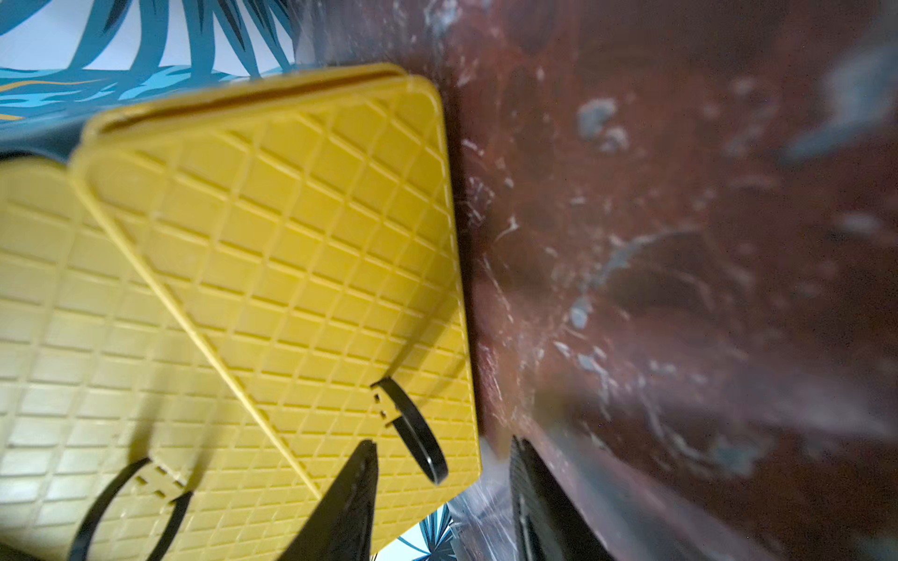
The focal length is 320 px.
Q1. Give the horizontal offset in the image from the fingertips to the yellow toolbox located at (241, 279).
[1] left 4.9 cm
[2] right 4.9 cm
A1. 1

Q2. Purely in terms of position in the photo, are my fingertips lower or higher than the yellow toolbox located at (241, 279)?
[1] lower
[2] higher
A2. 1

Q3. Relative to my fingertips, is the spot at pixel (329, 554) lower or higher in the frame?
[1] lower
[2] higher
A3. 1

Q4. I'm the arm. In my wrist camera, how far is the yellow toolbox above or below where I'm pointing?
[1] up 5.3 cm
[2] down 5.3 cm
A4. 1

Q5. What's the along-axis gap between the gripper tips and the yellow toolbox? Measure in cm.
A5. 0.5 cm

